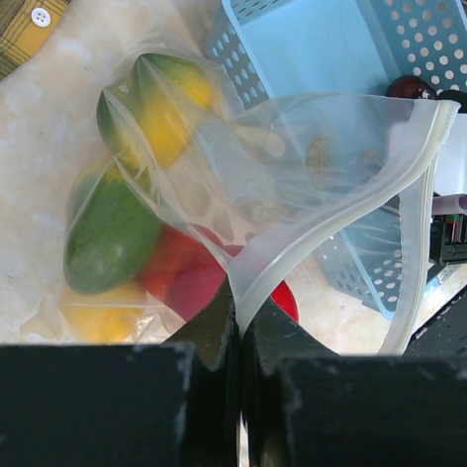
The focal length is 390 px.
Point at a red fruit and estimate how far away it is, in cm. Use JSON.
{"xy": [408, 86], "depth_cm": 37.1}
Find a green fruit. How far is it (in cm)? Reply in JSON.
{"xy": [113, 234], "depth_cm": 23.0}
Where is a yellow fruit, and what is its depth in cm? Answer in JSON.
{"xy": [100, 319], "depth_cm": 31.2}
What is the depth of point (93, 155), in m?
0.308
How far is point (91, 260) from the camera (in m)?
0.230
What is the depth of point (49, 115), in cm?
29.5
